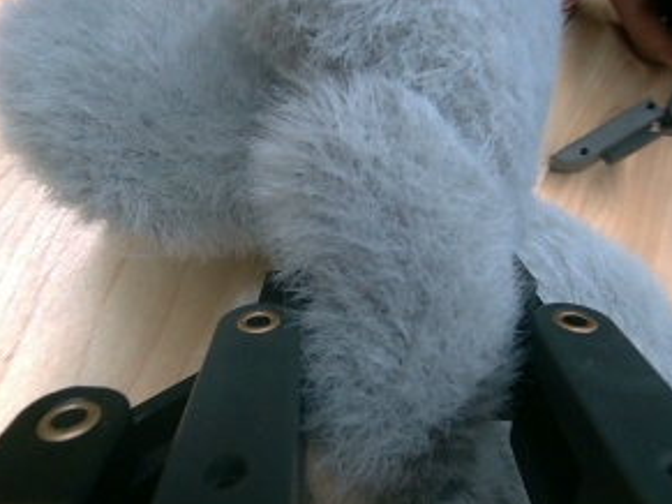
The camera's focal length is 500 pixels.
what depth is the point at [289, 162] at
~79 mm
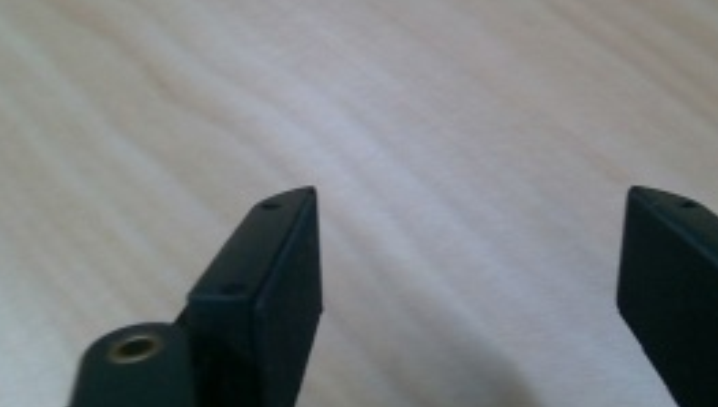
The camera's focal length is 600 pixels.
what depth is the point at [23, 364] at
~137 mm
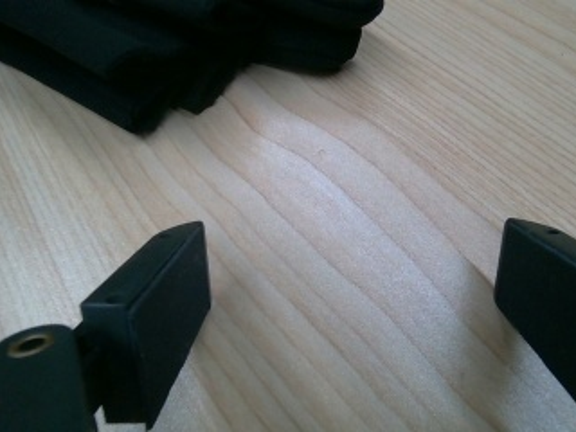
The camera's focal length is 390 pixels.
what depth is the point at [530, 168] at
~118 mm
